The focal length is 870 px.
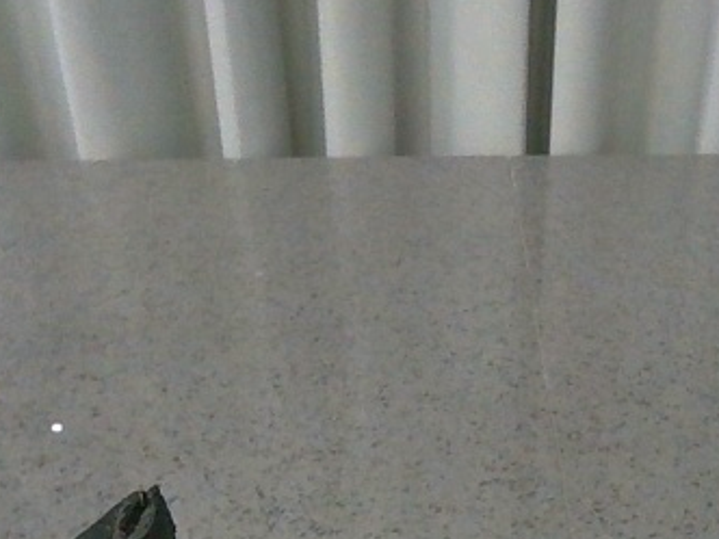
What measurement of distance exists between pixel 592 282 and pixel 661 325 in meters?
0.056

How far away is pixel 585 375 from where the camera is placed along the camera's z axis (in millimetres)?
404

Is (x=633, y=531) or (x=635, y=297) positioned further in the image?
(x=635, y=297)

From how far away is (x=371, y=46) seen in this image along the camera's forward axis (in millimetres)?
670

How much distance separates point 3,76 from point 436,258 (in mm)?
423

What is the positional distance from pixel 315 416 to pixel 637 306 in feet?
0.630

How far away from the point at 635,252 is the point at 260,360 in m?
0.242

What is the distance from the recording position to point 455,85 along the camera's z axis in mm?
686

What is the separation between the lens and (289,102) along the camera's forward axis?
0.716 m

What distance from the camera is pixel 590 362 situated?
16.29 inches

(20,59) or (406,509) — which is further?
(20,59)

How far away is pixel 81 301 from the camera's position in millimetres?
496

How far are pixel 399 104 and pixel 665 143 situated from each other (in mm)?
220

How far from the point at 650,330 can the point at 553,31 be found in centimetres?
31.2

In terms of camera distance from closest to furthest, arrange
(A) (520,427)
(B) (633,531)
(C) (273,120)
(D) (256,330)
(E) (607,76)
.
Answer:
(B) (633,531), (A) (520,427), (D) (256,330), (E) (607,76), (C) (273,120)

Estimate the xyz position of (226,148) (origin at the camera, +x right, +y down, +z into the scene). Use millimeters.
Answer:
(-107, -98, 717)

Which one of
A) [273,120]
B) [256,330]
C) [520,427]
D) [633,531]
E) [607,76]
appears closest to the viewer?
[633,531]

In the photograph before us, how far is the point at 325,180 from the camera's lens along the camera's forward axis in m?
0.642

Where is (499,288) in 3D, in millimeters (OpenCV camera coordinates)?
(79, 11, 486)

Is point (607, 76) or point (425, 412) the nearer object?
point (425, 412)

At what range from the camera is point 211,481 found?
35.3cm

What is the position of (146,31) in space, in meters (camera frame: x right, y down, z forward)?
(-0.166, -0.186, 0.699)

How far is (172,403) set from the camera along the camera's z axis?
0.402m
